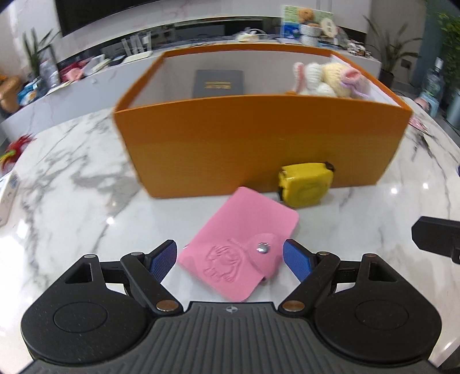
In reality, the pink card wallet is 2.9 inches wide.
